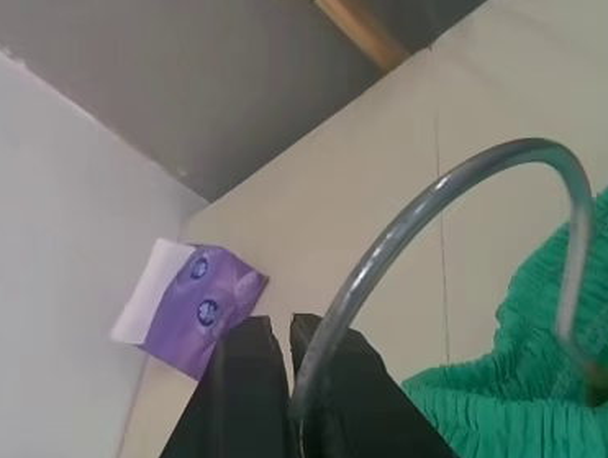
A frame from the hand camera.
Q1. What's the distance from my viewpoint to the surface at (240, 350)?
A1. About 7.8 centimeters

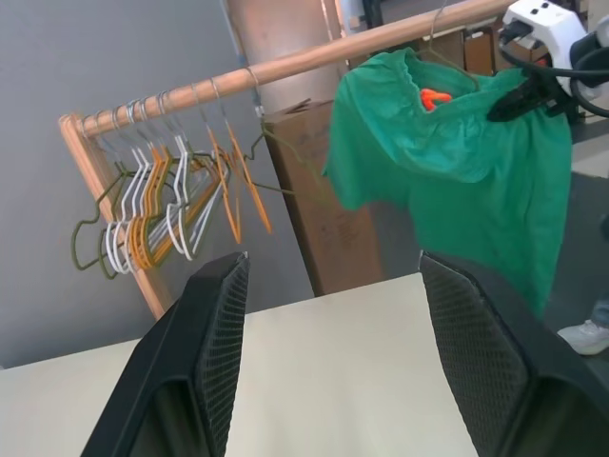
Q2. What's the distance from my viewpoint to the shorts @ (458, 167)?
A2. About 45.1 centimeters

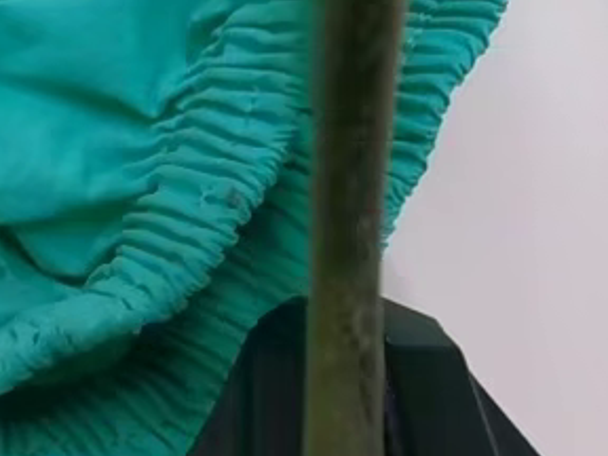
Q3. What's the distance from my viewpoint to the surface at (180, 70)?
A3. About 11.0 centimeters

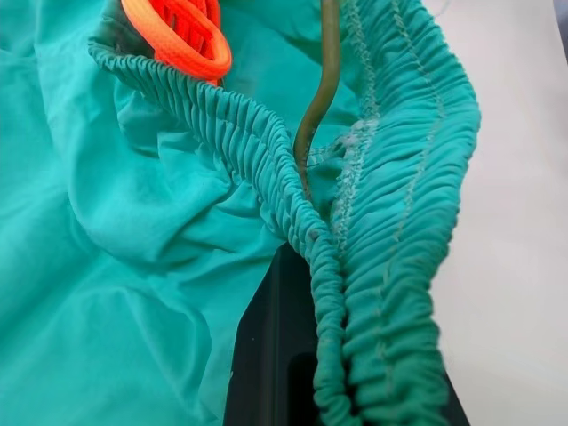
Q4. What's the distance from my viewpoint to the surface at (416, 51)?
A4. About 8.3 centimeters

